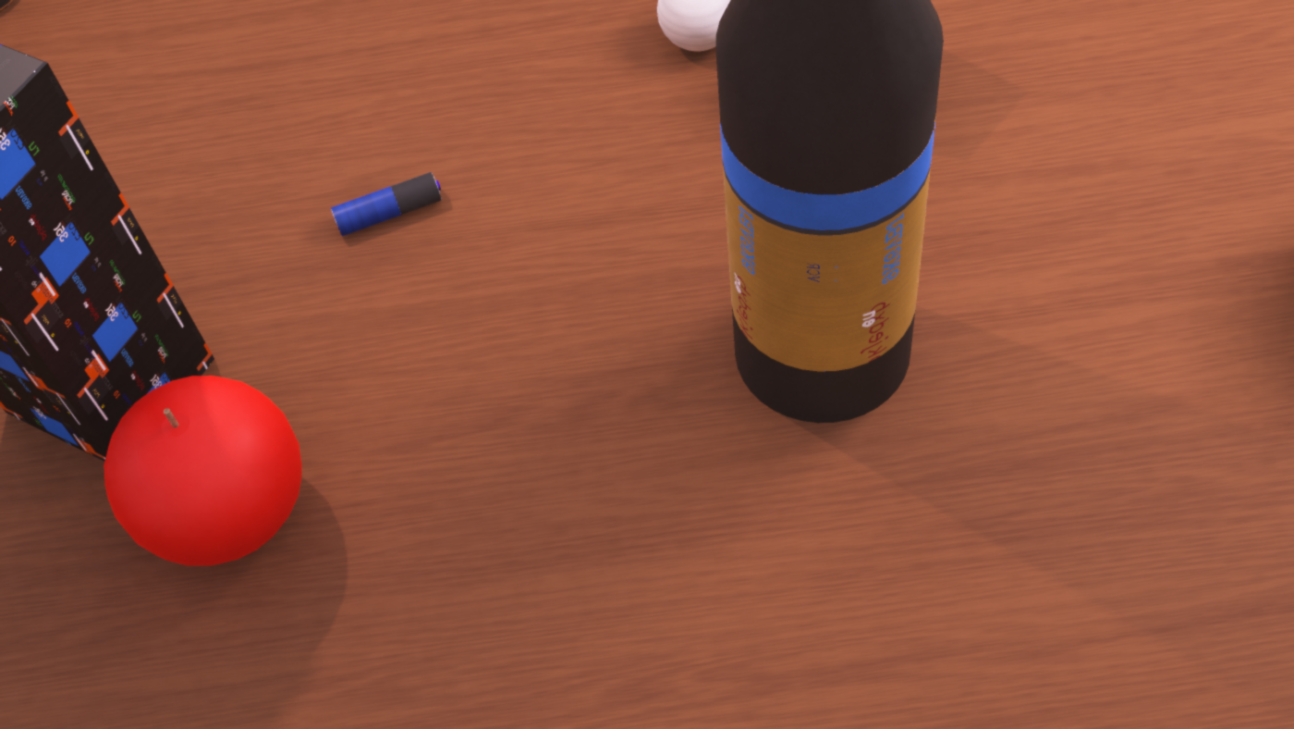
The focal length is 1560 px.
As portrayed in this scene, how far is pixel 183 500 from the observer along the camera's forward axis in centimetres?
59.2

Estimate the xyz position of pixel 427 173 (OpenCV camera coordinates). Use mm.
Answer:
(-103, -90, 736)

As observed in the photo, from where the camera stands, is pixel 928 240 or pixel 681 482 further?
pixel 928 240

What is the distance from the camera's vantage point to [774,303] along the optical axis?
59.7 cm

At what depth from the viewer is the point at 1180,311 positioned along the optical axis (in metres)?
0.674

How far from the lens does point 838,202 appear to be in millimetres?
536

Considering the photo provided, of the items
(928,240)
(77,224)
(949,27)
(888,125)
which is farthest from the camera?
(949,27)

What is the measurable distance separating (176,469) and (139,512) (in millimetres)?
23

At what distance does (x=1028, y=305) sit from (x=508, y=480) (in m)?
0.238

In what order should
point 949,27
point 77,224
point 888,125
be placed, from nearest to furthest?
point 888,125, point 77,224, point 949,27

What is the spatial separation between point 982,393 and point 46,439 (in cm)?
40.6

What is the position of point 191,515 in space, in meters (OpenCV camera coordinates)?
(-0.173, 0.057, 0.594)

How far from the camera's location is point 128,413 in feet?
2.025

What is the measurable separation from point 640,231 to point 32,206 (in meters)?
0.270

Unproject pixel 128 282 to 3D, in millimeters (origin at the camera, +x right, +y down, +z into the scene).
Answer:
(-208, -33, 629)

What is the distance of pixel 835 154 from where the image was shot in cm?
51.6

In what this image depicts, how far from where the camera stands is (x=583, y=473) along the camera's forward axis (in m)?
0.654

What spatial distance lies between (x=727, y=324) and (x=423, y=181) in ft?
0.528

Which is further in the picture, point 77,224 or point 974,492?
point 974,492

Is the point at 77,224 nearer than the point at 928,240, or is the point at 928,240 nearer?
the point at 77,224

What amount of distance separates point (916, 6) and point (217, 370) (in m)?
0.362

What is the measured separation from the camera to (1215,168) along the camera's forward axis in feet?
2.346

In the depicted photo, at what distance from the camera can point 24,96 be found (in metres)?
0.542
